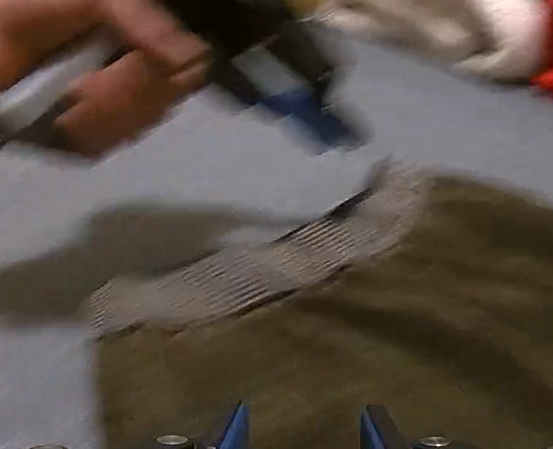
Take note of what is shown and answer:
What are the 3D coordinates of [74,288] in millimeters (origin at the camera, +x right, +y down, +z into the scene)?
(-137, 41, 369)

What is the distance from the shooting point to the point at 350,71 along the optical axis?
893 mm

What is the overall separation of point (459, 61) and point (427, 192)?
2.034ft

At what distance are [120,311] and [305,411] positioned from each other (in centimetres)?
14.2

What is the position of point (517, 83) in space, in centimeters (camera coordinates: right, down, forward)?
(42.0, -25.8, 92.7)

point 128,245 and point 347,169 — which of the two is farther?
point 347,169

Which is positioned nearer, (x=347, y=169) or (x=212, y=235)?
(x=212, y=235)

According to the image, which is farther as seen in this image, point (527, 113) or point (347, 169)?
point (527, 113)

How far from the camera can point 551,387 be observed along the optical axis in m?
0.262

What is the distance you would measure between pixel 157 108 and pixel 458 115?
53.9cm

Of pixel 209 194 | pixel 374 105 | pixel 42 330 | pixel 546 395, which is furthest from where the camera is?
pixel 374 105

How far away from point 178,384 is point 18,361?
0.341 ft

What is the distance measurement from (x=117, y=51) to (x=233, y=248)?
0.173 meters

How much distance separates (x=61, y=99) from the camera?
0.264m

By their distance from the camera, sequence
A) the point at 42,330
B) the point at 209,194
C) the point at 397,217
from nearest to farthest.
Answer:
1. the point at 42,330
2. the point at 397,217
3. the point at 209,194

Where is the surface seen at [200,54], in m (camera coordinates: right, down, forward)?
(-0.041, -0.092, 0.297)

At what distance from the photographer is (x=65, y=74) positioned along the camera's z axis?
264 millimetres

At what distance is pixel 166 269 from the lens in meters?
0.386

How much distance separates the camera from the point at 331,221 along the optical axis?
40.9 centimetres

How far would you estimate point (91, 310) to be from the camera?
0.346 m

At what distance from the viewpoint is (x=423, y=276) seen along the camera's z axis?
346mm

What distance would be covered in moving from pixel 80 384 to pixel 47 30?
7.37 inches

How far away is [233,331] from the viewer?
31.2 cm
